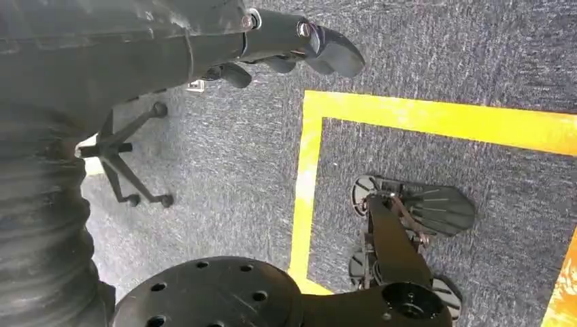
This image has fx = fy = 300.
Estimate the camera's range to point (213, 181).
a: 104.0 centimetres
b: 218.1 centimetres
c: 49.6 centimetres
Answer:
a: 104.0 centimetres
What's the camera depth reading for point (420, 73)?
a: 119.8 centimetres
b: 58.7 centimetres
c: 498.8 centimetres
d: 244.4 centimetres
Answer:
b: 58.7 centimetres
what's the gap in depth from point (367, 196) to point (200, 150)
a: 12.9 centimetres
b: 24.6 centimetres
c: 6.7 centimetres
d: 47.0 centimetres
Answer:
d: 47.0 centimetres
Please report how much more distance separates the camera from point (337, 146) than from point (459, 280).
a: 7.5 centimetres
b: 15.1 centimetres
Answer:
b: 15.1 centimetres
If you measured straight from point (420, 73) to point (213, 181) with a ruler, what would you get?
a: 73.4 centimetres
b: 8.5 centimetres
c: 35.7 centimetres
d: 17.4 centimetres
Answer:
a: 73.4 centimetres
